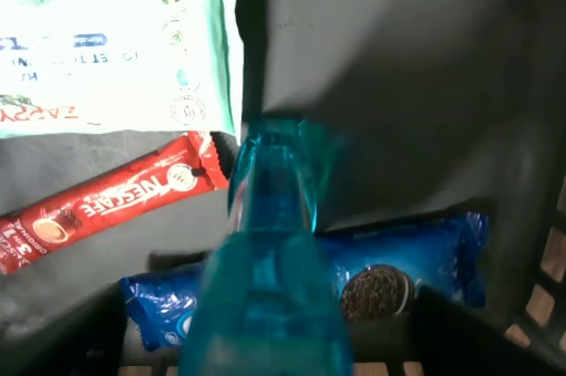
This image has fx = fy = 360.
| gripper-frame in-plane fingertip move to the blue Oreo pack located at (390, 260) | right 2.5 inches / down 1.8 inches |
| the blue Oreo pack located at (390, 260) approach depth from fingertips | 3.0 inches |
